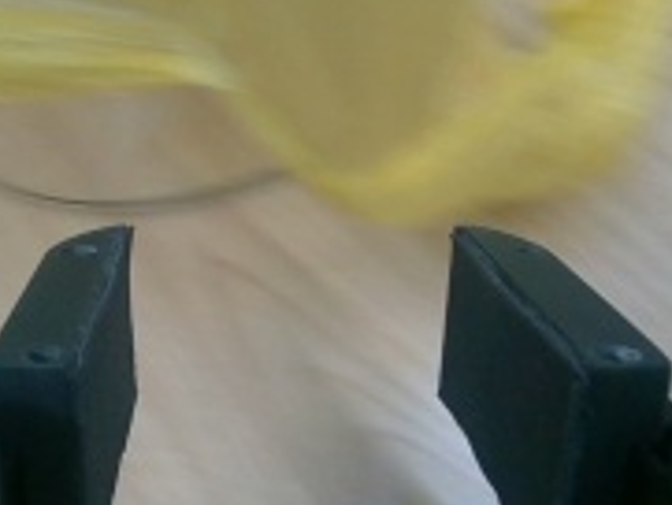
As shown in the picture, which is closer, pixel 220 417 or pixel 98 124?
pixel 220 417

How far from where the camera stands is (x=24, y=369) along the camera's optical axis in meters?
0.068

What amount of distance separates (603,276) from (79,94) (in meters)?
0.126

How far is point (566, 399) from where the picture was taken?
0.249 feet

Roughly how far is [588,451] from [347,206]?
99 millimetres

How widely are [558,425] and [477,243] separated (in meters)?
0.027

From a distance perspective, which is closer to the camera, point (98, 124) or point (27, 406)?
point (27, 406)

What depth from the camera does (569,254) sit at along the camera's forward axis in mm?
161

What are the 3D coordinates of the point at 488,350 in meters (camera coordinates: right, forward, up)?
(0.016, 0.092, -0.011)

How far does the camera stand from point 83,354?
0.072 meters

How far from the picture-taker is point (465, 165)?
0.528 ft

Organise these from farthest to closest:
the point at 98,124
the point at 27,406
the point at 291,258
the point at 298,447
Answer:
1. the point at 98,124
2. the point at 291,258
3. the point at 298,447
4. the point at 27,406

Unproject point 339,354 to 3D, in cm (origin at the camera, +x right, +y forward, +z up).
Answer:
(0.0, 15.2, -1.9)

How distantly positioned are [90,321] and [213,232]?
9.3 centimetres

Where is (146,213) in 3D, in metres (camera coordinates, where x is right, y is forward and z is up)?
(-0.042, 0.173, 0.009)

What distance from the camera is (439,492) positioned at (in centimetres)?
13.8

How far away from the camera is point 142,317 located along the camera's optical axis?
159 millimetres

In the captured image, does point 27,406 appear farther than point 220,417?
No

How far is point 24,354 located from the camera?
0.070 meters

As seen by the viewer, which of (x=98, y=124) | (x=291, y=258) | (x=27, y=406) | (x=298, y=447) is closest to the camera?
(x=27, y=406)

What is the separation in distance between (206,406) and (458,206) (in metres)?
0.063

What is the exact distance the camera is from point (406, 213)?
0.165m

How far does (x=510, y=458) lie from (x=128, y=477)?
8.0 cm
